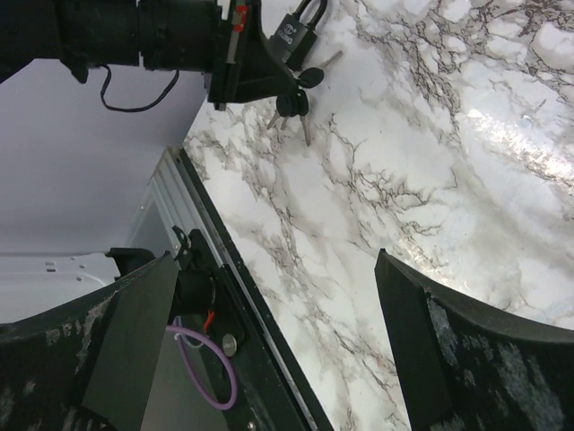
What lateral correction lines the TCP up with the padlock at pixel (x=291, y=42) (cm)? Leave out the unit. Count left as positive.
-1.2
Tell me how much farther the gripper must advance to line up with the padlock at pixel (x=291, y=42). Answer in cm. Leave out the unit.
33.4
